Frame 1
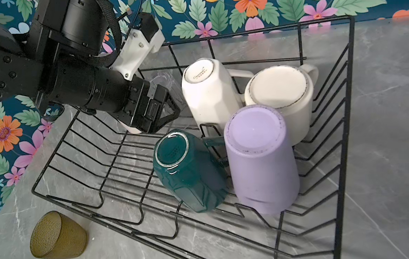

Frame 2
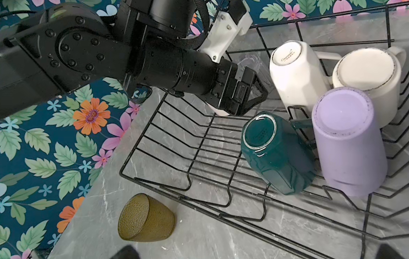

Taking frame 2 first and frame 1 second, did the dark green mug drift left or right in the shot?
left

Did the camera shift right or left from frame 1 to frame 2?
left

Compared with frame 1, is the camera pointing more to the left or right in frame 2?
left

